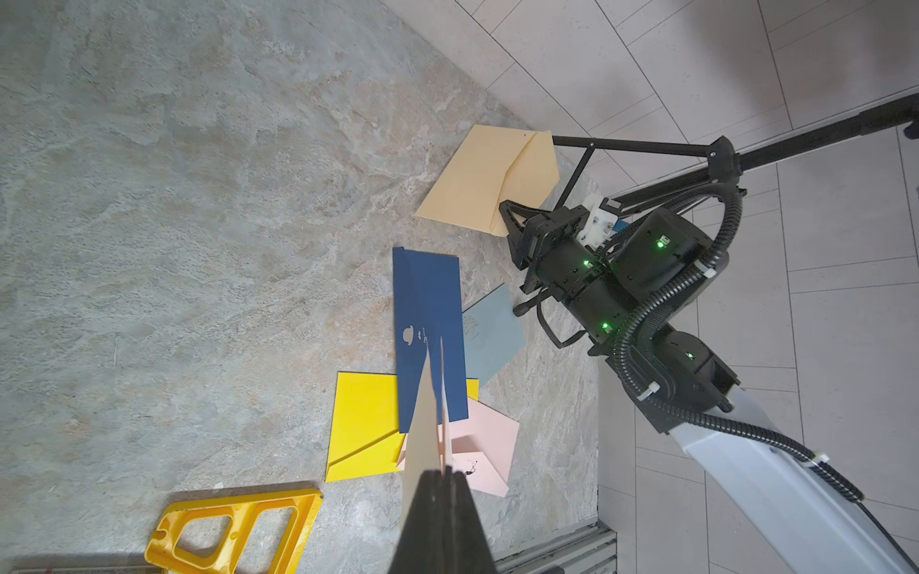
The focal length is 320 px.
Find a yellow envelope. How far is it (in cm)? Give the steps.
Position in the image: (365, 441)
Endpoints: (332, 425), (398, 432)
Span in the image = √((398 - 332)² + (432 - 425)²) = 66 px
Physical span ≈ 8.2 cm
Depth = focal length × physical span / span in the image = 320 × 8.2 / 66 = 39.8 cm
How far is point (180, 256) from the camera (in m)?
0.283
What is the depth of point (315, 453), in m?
0.339
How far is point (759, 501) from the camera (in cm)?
25.6
